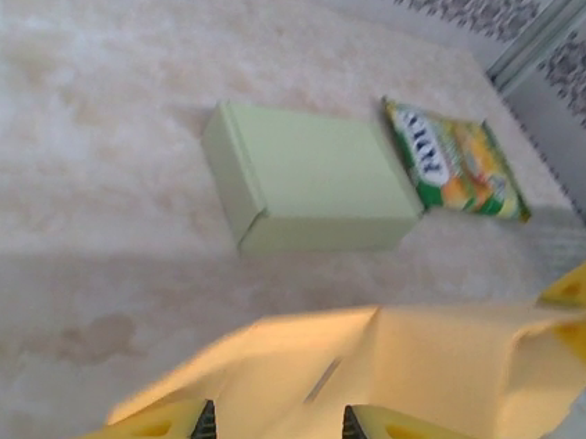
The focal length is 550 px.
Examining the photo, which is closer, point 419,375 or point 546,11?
point 419,375

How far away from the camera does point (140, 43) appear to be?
17.87 inches

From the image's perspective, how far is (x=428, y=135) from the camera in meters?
0.549

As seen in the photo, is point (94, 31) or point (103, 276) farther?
point (94, 31)

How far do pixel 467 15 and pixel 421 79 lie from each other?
151mm

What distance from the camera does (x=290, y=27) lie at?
1.964ft

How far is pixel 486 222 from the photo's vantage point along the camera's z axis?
0.556 metres

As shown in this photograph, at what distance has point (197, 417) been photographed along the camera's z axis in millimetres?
82

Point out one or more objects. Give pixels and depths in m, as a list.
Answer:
- folded pale green box (313,177): 0.393 m
- raised sheet (424,357): 0.143 m
- snack packet (452,159): 0.542 m

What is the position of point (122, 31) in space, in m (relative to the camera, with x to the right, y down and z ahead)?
(-0.142, -0.157, 0.452)

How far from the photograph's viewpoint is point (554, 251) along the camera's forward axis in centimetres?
59.2

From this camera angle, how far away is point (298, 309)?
36.8 cm

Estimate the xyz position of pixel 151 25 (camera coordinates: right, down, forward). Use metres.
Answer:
(-0.124, -0.170, 0.476)

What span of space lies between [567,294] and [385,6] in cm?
59.1

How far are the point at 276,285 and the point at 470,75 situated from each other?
0.541m

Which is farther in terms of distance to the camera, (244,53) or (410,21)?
(410,21)

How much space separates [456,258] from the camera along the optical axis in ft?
1.617

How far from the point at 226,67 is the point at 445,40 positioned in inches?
16.54
